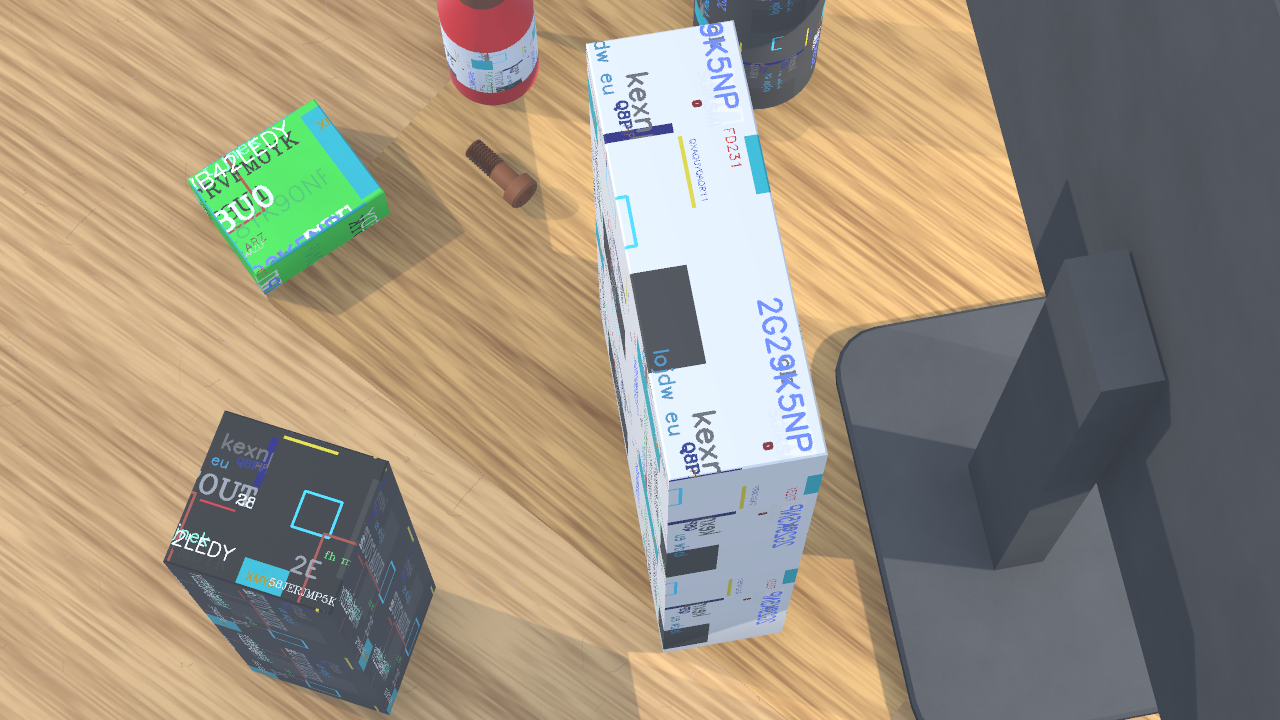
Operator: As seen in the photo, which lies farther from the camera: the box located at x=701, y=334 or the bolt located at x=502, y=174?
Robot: The bolt
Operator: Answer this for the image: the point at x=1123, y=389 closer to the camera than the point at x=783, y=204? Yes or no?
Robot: Yes
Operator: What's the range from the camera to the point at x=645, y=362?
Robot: 0.82 m
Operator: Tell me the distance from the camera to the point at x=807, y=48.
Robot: 1.13 m
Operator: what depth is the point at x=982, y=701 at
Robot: 1.05 m
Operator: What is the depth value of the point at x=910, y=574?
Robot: 1.08 m
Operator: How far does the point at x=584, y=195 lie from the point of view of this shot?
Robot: 1.16 m
